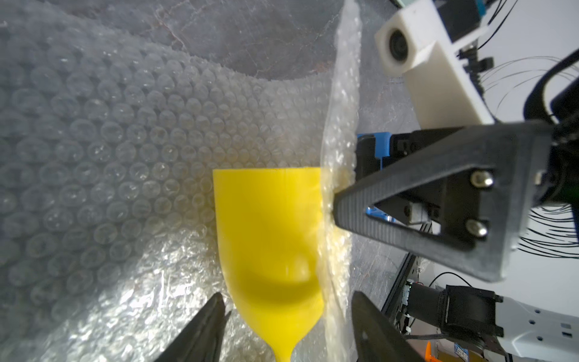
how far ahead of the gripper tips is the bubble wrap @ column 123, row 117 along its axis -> Around 46 mm forward.
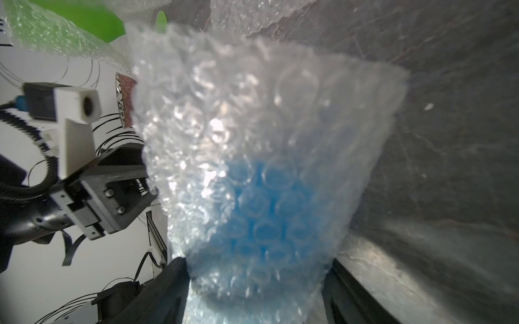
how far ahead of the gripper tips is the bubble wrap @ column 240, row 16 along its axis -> Around 123 mm forward.
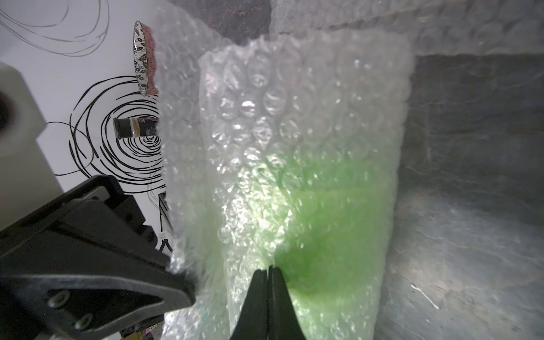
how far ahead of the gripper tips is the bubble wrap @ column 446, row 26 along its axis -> Around 52 mm forward.
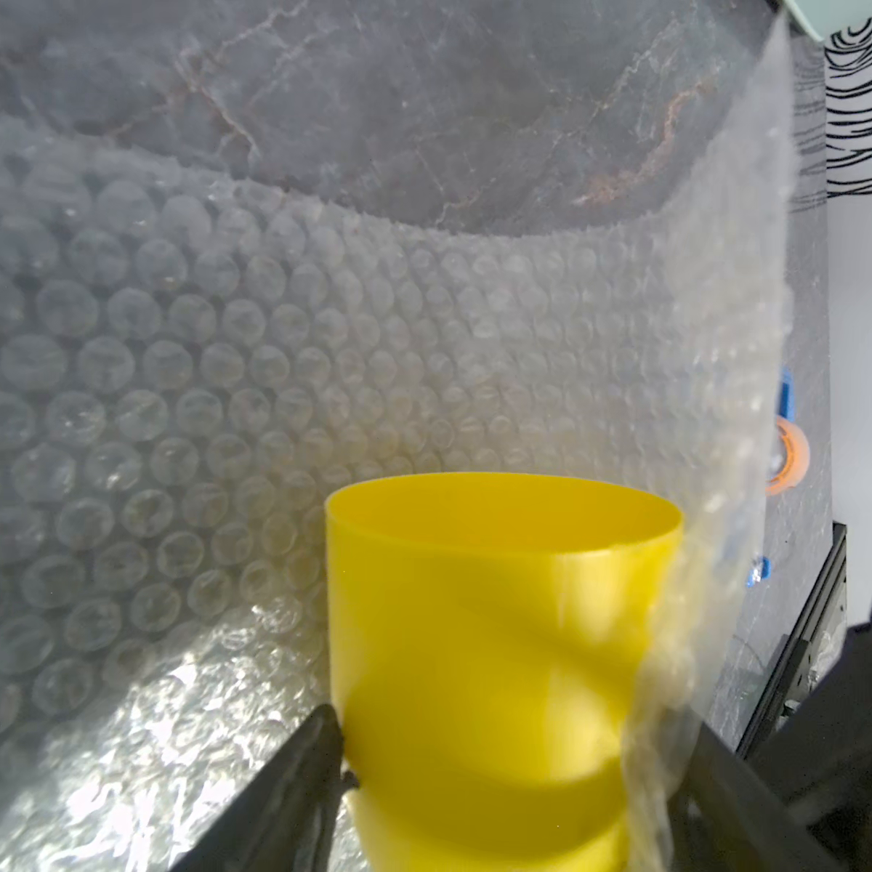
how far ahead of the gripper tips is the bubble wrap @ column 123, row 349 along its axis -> Around 31 mm forward.
